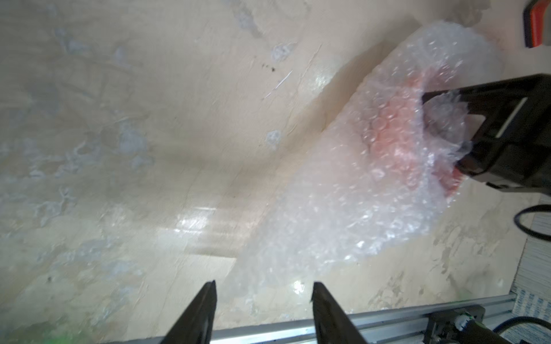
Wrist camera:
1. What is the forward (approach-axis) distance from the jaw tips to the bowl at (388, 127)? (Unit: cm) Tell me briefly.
8.6 cm or so.
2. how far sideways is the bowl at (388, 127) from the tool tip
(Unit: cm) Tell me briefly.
Should be 9.5 cm to the right.
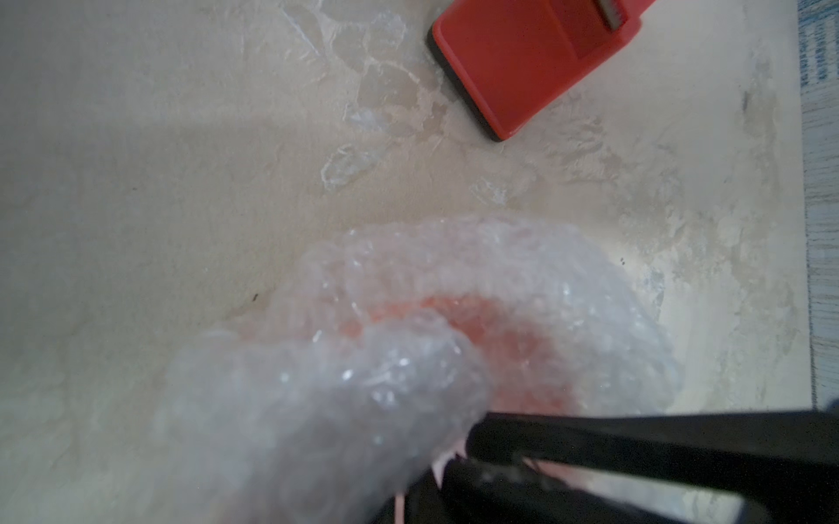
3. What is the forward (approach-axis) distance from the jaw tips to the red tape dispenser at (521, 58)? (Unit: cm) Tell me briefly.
8.9 cm or so.
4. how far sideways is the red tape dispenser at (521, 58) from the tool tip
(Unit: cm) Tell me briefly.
Should be 5.1 cm to the right.
